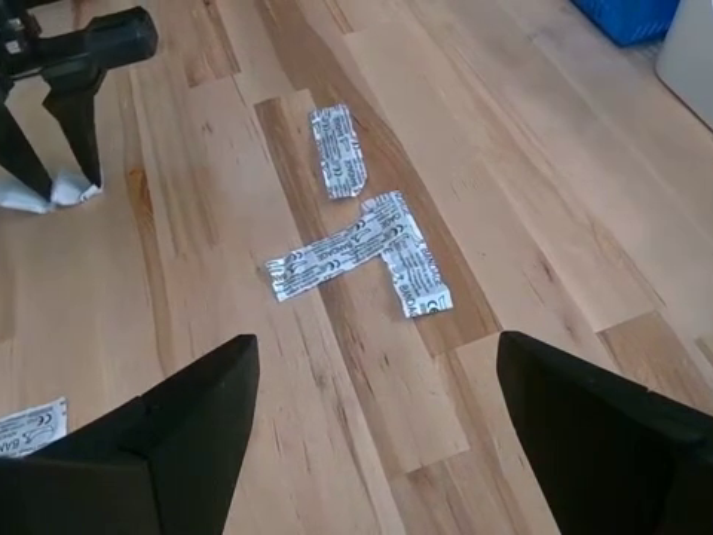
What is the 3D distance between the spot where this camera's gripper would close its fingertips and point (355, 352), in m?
0.159

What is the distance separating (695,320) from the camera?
10.37 inches

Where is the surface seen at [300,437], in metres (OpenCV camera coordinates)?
(-0.029, 0.087, 0.246)

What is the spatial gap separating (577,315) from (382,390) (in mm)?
115

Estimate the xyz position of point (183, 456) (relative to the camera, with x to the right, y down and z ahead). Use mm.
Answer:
(-24, 26, 66)

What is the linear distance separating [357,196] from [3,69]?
216mm

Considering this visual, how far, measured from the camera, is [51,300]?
29.2 cm

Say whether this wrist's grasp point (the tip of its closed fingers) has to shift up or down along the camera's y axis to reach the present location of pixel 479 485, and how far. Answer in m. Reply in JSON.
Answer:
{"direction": "down", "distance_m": 0.085}

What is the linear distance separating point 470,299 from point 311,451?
0.120 meters

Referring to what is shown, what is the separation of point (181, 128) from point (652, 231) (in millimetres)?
326

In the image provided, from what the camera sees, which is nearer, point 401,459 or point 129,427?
point 129,427

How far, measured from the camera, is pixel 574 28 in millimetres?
383

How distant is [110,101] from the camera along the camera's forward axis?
37.7cm

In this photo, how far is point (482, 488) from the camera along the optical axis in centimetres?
23.0

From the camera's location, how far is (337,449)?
0.242 metres

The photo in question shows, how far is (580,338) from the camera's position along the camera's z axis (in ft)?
0.861

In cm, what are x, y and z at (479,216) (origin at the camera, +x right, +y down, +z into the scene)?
(7.6, -3.2, 30.4)

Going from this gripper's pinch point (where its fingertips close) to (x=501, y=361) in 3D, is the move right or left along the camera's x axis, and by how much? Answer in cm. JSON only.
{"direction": "right", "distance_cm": 2.5}

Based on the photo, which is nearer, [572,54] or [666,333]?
[666,333]

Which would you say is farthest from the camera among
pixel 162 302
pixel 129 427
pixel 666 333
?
pixel 162 302

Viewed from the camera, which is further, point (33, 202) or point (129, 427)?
point (33, 202)

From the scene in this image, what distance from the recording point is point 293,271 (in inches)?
11.49

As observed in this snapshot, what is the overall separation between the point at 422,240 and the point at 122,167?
22.2cm

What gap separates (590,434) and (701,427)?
0.59 inches

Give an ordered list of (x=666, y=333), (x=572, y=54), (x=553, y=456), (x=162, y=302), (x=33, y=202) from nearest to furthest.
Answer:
1. (x=553, y=456)
2. (x=666, y=333)
3. (x=162, y=302)
4. (x=33, y=202)
5. (x=572, y=54)

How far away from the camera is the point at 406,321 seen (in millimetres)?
272

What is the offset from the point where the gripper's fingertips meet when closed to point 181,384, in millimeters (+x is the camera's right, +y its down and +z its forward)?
(-35, 1, -32)
